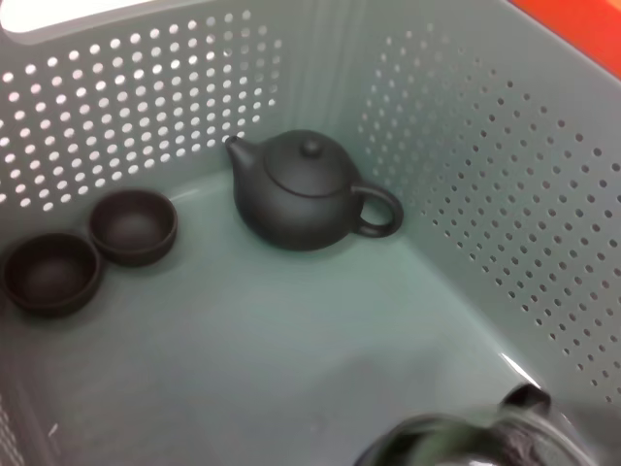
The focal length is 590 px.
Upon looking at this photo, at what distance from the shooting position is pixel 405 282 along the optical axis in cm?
36.9

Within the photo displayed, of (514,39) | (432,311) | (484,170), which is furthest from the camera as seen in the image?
(432,311)

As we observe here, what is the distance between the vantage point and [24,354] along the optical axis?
30.2cm

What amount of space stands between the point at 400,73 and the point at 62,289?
220 mm

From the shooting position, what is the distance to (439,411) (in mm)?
320

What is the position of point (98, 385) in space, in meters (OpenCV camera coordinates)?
(-0.110, 0.076, 0.299)

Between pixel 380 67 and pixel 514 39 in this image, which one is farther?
pixel 380 67

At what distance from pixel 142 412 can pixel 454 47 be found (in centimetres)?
23.9

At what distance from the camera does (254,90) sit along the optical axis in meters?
0.361

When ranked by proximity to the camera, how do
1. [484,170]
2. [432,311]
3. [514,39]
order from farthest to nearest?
[432,311]
[484,170]
[514,39]

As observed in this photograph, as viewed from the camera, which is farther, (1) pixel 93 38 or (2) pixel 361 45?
(2) pixel 361 45

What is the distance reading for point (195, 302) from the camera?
1.104 ft

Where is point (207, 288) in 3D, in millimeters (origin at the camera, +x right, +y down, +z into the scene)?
(-64, 32, 343)

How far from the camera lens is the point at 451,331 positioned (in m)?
0.353

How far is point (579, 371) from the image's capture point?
12.45 inches

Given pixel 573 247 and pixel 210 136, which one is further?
pixel 210 136

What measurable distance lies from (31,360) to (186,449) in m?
0.092

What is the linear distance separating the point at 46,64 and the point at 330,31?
6.03 inches

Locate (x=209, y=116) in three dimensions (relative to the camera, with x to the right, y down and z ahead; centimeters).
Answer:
(-6.5, -7.1, 35.7)

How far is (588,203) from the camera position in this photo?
274 millimetres

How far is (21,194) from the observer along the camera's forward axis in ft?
1.005

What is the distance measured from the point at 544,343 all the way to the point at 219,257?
0.634 ft

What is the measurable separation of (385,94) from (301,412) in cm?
18.5
